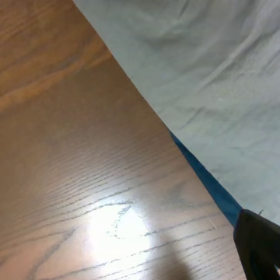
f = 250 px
Q: the khaki cloth located at column 250, row 92 less than 20 cm from the end effector fingertips
A: nope
